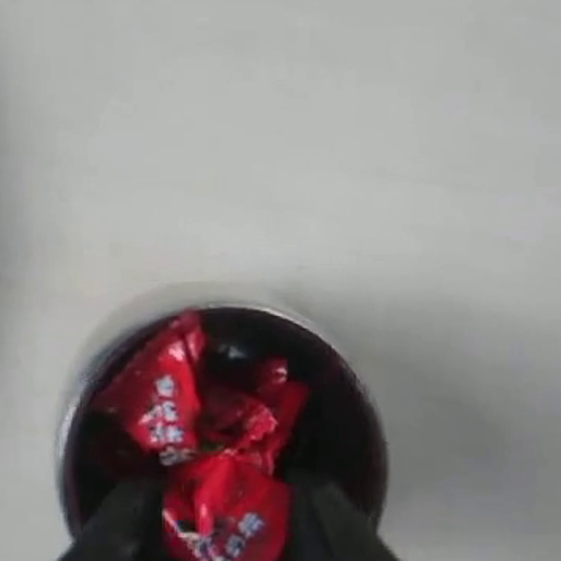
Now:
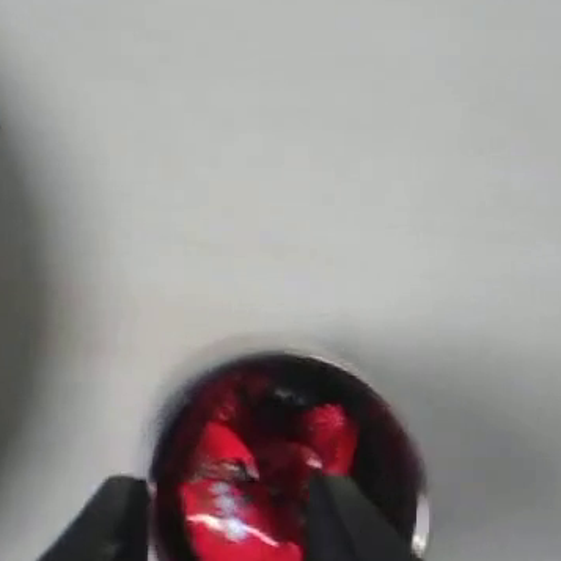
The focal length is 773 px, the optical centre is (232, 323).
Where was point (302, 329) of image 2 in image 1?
[252, 281]
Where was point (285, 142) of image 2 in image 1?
[241, 68]
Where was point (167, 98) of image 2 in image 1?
[108, 7]
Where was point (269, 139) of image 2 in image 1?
[224, 63]
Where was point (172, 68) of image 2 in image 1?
out of view
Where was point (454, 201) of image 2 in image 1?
[424, 147]
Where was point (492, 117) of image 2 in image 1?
[469, 55]
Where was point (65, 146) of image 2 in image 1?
out of view
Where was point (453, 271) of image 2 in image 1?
[419, 223]
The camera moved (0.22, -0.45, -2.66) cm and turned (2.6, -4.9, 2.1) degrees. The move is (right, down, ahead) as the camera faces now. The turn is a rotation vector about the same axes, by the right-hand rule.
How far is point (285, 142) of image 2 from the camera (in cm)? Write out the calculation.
Match in image 1: (241, 68)
Lens distortion: small
Without the rotation = (241, 68) rotated by (-2.6, 4.9, -2.1) degrees = (298, 104)
Parallax in y = 104 - 142 = -38 px
Pixels from centre = 104 - 323 = -219 px
Depth = (focal length · move down - pixels from centre · move ahead) / parallax = (773 · (-0.45) - (-219) · (-2.66)) / (-38) = (-347.85 - 582.54) / (-38) = -930.39 / (-38) = 24.5 cm
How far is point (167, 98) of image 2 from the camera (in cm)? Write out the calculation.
Match in image 1: (108, 7)
Lens distortion: small
Without the rotation = (108, 7) rotated by (-2.6, 4.9, -2.1) degrees = (166, 54)
Parallax in y = 54 - 98 = -44 px
Pixels from centre = 54 - 323 = -269 px
Depth = (focal length · move down - pixels from centre · move ahead) / parallax = (773 · (-0.45) - (-269) · (-2.66)) / (-44) = (-347.85 - 715.54) / (-44) = -1063.39 / (-44) = 24.2 cm
